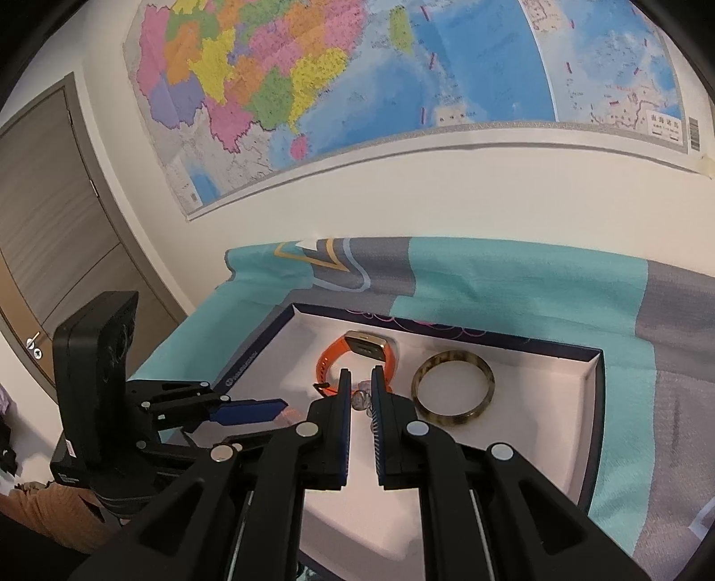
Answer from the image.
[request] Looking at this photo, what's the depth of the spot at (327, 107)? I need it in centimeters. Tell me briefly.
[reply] From where the picture was taken, the spot at (327, 107) is about 23.0 centimeters away.
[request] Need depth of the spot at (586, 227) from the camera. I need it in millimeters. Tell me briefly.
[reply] The distance between the lens and the spot at (586, 227) is 172 millimeters.
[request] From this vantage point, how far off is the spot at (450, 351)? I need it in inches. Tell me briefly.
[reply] The distance between the lens and the spot at (450, 351) is 8.0 inches.
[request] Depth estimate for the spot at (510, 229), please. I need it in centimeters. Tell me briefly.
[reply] The spot at (510, 229) has a depth from the camera of 22.2 centimeters.
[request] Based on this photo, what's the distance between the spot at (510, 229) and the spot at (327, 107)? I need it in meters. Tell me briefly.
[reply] The real-world distance between the spot at (510, 229) and the spot at (327, 107) is approximately 0.223 meters.
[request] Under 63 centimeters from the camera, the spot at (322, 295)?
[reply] yes
